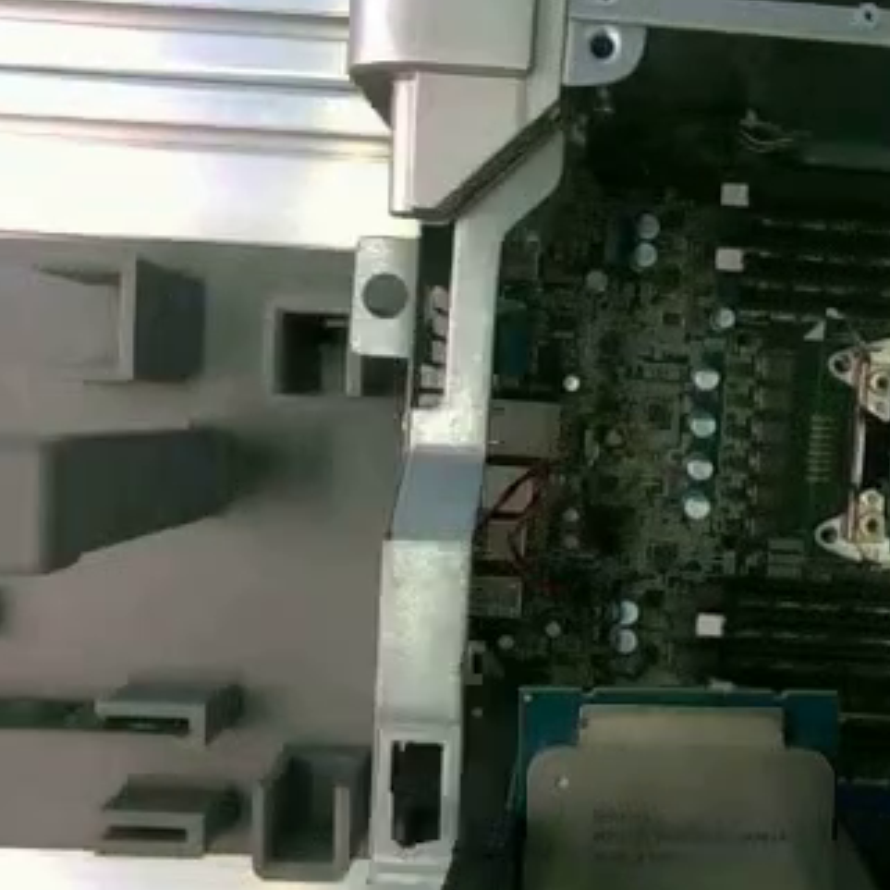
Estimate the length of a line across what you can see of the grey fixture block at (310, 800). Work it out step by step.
Actual size ≈ 4.3 cm
Edge pixels: (310, 747), (310, 880)
Size in the image = 880 - 747 = 133 px
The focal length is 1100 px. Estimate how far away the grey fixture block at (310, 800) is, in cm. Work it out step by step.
Depth = focal length × actual size / size in the image = 1100 × 4.3 / 133 = 35.6 cm
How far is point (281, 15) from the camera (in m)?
0.373
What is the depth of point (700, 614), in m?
0.353
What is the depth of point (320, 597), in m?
0.374
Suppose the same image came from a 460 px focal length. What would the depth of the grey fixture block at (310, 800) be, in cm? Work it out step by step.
Depth = focal length × actual size / size in the image = 460 × 4.3 / 133 = 14.9 cm
